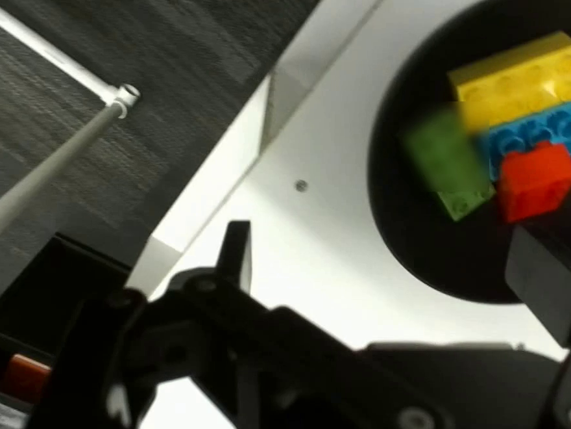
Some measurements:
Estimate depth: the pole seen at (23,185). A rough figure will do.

~75 cm.

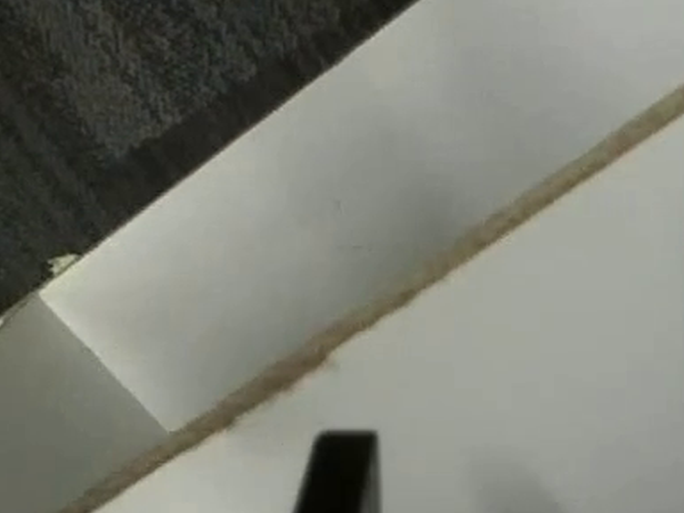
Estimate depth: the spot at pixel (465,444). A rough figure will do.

~19 cm.

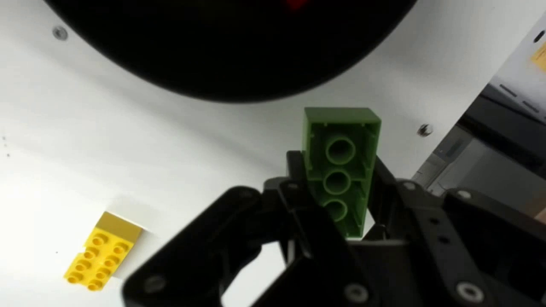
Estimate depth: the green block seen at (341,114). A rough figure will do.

~15 cm.

